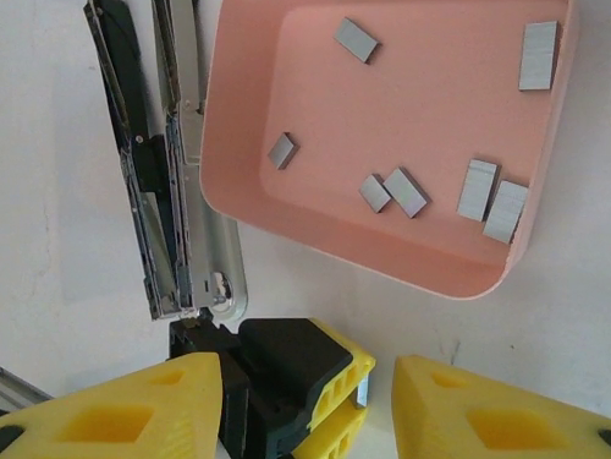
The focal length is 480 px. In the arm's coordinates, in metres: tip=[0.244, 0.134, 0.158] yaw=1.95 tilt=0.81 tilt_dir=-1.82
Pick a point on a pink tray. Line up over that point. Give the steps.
Pink tray: pixel (438, 103)
Spot straight below the gripper: (496, 291)
Offset right in the picture ≈ -0.041 m
Offset up in the picture ≈ 0.079 m
Picture right, in the arm's axes = (cos(yaw), sin(yaw)) = (cos(1.95), sin(1.95)) = (-0.370, 0.929)
Picture up, in the arm's axes = (-sin(yaw), cos(yaw)) = (-0.929, -0.370)
Move = offset right × picture right + offset up × picture up = -0.041 × (-0.370, 0.929) + 0.079 × (-0.929, -0.370) = (-0.058, -0.067) m
New position = tip + move = (0.244, 0.134) + (-0.058, -0.067) = (0.186, 0.067) m
Length of the move = √((-0.058)² + (-0.067)²) = 0.089 m
Already lined up (within 0.02 m)? 0.089 ≥ 0.02, so no
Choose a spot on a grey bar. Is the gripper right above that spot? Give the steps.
Grey bar: pixel (540, 36)
Spot straight below the gripper: (496, 291)
Offset right in the picture ≈ 0.005 m
Offset up in the picture ≈ 0.100 m
Picture right, in the arm's axes = (cos(yaw), sin(yaw)) = (cos(1.95), sin(1.95)) = (-0.370, 0.929)
Picture up, in the arm's axes = (-sin(yaw), cos(yaw)) = (-0.929, -0.370)
Move = offset right × picture right + offset up × picture up = 0.005 × (-0.370, 0.929) + 0.100 × (-0.929, -0.370) = (-0.095, -0.032) m
New position = tip + move = (0.244, 0.134) + (-0.095, -0.032) = (0.149, 0.102) m
Length of the move = √((-0.095)² + (-0.032)²) = 0.100 m
Lined up (within 0.02 m)? 0.100 ≥ 0.02, so no
